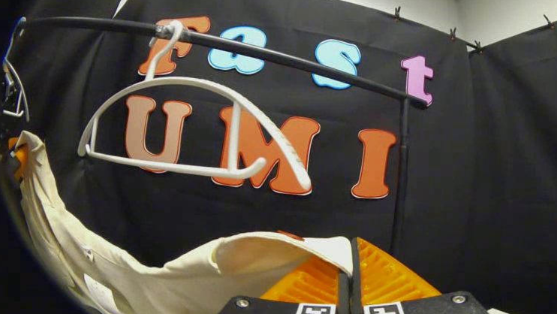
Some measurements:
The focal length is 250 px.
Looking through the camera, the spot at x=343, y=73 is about 0.343 meters away.
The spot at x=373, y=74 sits 0.925 meters from the camera.
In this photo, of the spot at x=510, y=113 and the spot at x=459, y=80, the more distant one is the spot at x=459, y=80.
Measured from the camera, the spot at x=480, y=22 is 1.141 meters away.
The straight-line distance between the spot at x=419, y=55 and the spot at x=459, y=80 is 0.297 meters.
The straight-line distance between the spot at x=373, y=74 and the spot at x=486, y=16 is 1.524 meters.
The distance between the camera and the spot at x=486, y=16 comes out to 1.061 meters.
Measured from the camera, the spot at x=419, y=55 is 0.931 meters away.
